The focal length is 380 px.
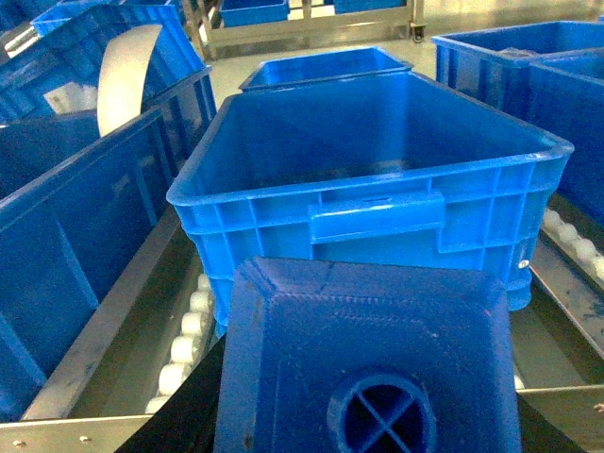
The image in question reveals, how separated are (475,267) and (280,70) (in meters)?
0.888

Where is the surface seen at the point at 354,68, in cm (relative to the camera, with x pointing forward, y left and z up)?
(102.9, -11.9, 45.5)

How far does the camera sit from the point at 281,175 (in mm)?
722

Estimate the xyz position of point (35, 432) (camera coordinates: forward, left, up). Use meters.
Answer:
(0.307, 0.223, -0.161)

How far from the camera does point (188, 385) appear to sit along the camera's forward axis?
72mm

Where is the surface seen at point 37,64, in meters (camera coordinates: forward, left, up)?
(0.655, 0.474, 0.297)

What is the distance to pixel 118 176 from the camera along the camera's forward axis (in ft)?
1.647

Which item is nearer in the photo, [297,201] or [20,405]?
[297,201]

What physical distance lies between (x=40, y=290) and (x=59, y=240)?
55mm

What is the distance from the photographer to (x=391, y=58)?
32.19 inches

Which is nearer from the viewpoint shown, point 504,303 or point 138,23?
point 504,303

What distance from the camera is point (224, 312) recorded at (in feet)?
1.172

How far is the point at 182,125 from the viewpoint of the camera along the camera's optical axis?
2.582 feet

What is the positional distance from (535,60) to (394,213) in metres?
0.517

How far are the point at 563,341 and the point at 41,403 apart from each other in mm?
457

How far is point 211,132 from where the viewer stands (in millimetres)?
460

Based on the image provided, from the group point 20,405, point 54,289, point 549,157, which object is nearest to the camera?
point 549,157

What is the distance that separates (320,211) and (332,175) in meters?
0.447

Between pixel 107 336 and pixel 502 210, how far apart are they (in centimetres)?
38.7

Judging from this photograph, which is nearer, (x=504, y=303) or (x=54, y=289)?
(x=504, y=303)

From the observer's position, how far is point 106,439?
0.311 metres

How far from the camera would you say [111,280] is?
0.468 m

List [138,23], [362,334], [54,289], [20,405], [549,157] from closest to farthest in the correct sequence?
[362,334], [549,157], [20,405], [54,289], [138,23]
